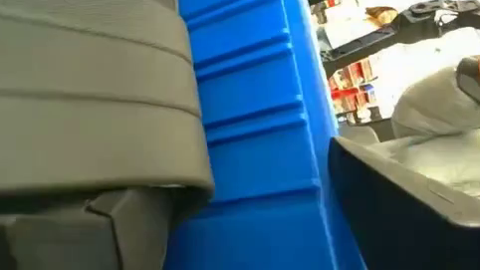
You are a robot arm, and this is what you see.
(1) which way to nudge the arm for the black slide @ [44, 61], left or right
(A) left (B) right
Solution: (A)
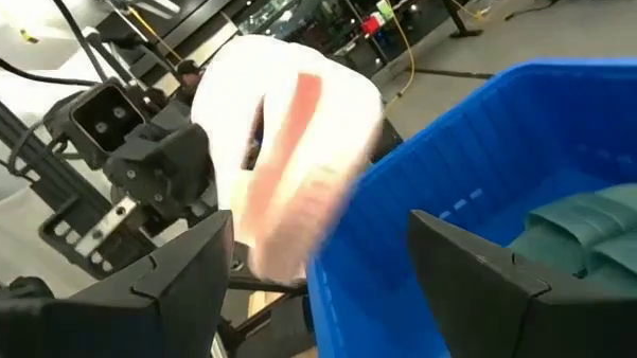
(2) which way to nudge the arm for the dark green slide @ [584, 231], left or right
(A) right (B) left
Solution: (A)
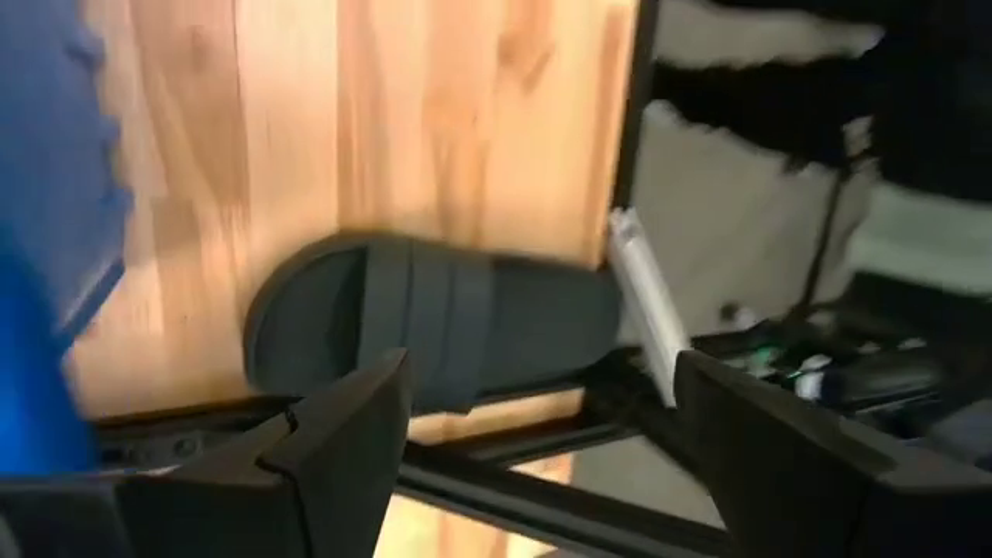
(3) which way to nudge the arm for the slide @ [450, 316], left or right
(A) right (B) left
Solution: (B)
